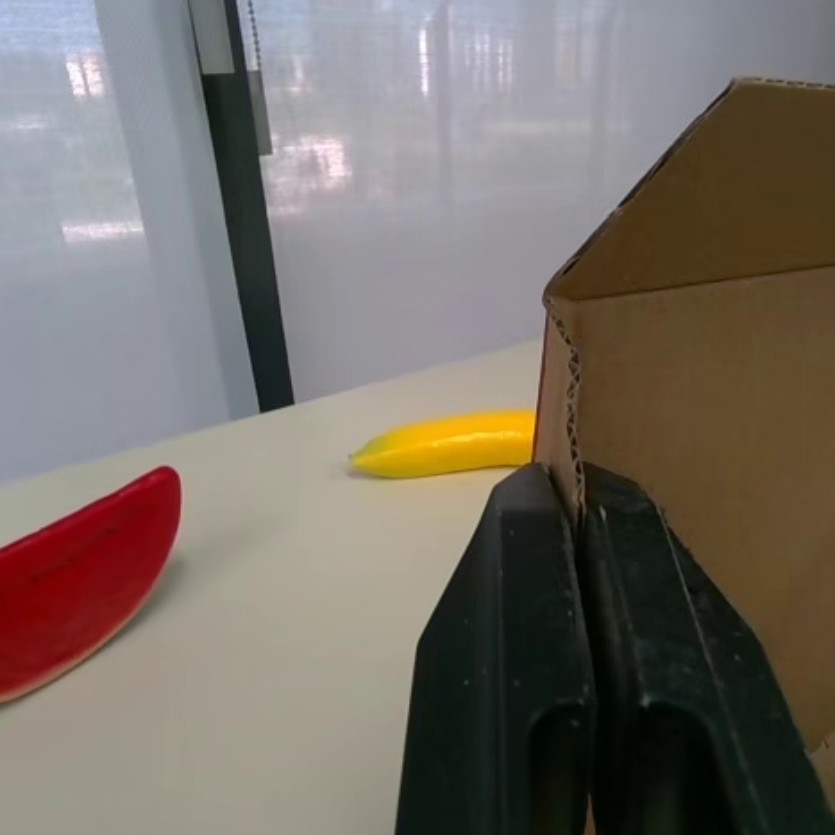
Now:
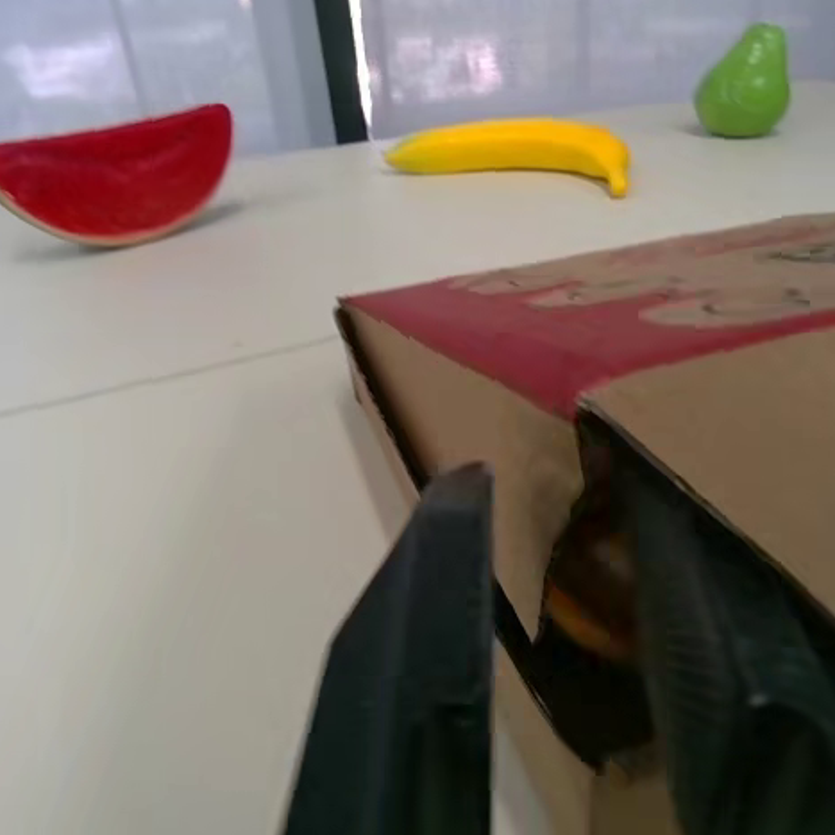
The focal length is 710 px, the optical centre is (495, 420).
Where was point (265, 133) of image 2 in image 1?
[162, 357]
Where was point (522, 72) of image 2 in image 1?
[445, 269]
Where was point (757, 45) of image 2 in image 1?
hidden
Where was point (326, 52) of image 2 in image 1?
[235, 269]
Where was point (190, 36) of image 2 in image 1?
[71, 262]
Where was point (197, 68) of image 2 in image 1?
[79, 296]
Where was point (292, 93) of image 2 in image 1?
[194, 312]
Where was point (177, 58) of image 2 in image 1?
[54, 286]
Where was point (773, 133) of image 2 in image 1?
hidden
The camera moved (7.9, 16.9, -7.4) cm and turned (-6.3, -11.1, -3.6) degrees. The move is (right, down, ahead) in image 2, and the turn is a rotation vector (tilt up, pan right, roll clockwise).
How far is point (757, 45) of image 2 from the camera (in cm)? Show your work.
Same point in image 1: hidden, so can't triangulate
Depth by eye ≈ 54.8 cm
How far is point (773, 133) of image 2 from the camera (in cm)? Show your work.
Same point in image 1: hidden, so can't triangulate
Depth by eye ≈ 60.8 cm
